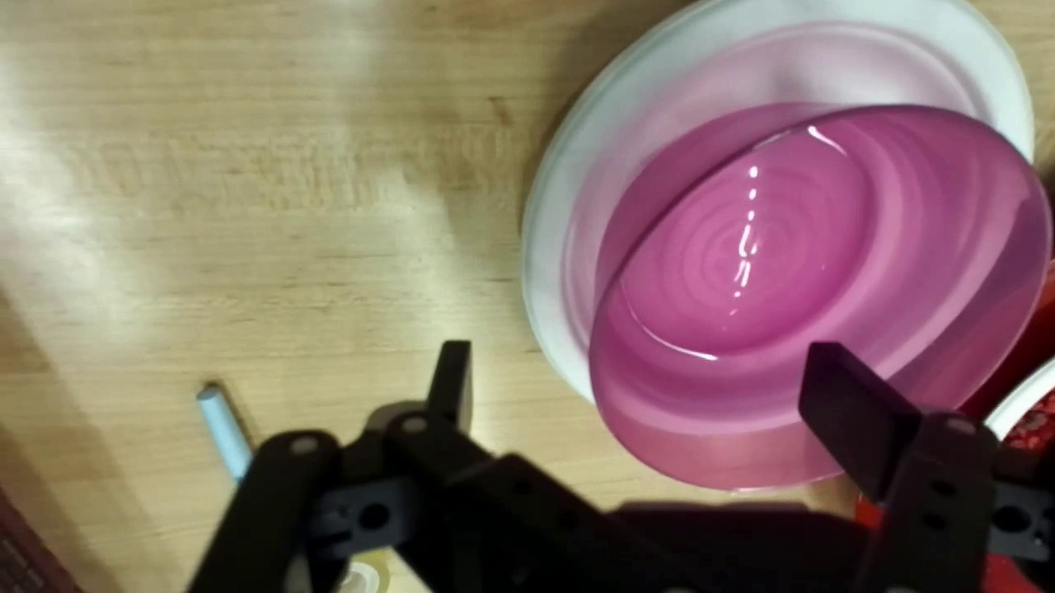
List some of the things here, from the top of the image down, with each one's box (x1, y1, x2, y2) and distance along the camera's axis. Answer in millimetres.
1. white plate: [523, 0, 1034, 401]; 159 mm
2. pink bowl: [589, 106, 1052, 489]; 185 mm
3. white plate: [985, 358, 1055, 441]; 235 mm
4. light blue marker: [197, 385, 252, 483]; 216 mm

